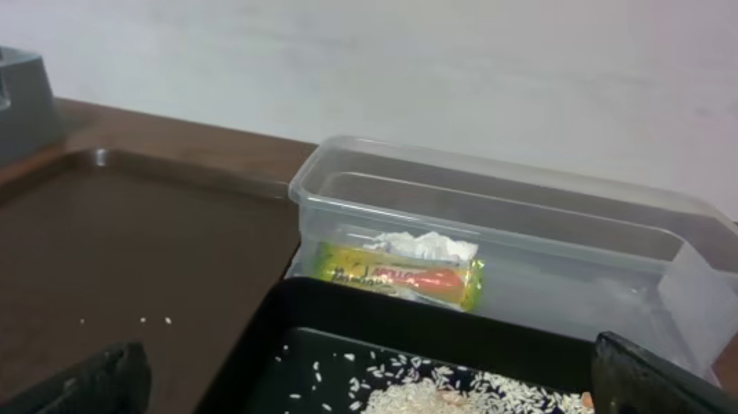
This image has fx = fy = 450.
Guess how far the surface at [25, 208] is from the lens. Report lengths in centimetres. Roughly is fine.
approx. 41 centimetres

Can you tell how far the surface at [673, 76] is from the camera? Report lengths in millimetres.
approx. 510 millimetres

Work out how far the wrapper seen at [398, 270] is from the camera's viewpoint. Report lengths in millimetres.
approx. 351 millimetres

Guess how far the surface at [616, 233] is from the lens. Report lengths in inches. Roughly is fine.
approx. 15 inches

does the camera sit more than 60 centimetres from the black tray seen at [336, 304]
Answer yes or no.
no

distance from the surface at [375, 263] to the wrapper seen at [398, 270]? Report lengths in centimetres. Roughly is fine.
approx. 2 centimetres

